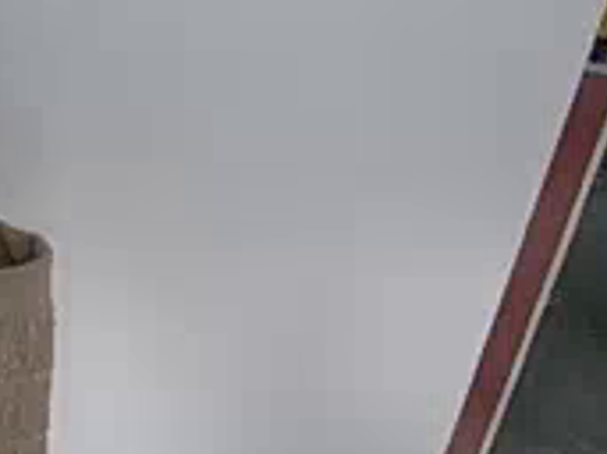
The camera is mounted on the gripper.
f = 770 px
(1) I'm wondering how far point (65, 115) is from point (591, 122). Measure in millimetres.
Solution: 2841 millimetres.
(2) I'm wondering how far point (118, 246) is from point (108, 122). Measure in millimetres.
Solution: 47 millimetres.
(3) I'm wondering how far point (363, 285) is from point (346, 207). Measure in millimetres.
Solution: 57 millimetres.
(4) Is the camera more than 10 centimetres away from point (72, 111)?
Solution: Yes.
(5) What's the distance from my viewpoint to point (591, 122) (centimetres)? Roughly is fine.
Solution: 284 centimetres.
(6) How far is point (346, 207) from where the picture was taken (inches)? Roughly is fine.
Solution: 15 inches.
